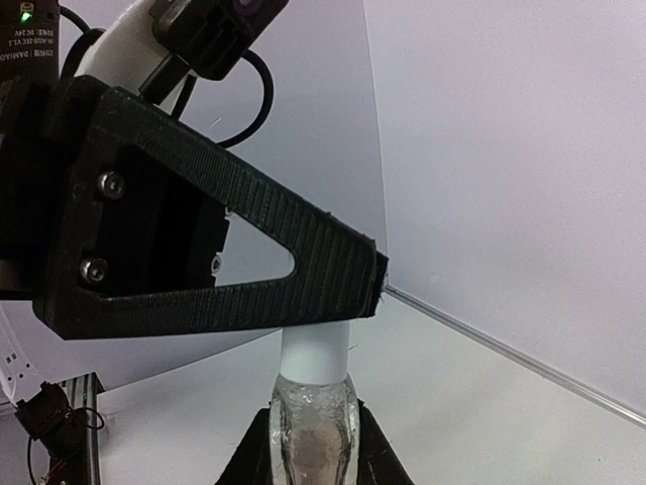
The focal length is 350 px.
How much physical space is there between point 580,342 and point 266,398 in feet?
1.810

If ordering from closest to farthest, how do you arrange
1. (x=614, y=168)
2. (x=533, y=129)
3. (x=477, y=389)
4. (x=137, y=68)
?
(x=137, y=68)
(x=614, y=168)
(x=533, y=129)
(x=477, y=389)

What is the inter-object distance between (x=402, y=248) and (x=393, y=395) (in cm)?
40.3

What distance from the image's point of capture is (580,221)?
42.8 cm

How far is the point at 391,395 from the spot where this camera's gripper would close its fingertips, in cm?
49.2

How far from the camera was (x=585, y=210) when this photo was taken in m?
0.416

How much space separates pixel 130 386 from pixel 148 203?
68.2 cm

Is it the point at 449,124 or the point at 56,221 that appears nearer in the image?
the point at 56,221

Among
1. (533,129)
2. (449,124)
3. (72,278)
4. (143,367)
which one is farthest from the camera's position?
(143,367)

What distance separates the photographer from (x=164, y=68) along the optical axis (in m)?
0.097

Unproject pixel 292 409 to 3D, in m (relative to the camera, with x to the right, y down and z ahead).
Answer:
(-0.005, 0.037, 0.071)

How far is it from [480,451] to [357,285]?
472 mm

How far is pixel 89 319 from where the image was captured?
7.3cm

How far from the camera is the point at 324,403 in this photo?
0.234 ft

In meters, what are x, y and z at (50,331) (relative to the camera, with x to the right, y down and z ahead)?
(-0.537, 0.179, 0.549)

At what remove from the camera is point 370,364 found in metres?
0.612

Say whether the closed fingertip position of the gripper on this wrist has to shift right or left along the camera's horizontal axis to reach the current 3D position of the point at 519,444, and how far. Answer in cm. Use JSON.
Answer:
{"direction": "right", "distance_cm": 28.5}

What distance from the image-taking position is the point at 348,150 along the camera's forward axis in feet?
2.563

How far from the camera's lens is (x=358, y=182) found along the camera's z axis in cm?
81.6

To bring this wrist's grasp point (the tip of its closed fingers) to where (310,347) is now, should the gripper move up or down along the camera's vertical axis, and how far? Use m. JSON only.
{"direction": "up", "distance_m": 0.028}

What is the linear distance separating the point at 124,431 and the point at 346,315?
0.618 meters

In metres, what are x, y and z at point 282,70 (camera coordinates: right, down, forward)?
(-0.069, -0.357, 0.657)

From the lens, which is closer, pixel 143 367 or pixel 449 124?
pixel 449 124

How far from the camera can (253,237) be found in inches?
28.06

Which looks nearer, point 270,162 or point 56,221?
point 56,221

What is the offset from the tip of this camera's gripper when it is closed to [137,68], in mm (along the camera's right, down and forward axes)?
(-61, -109, 1)

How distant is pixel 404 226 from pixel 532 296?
0.354m
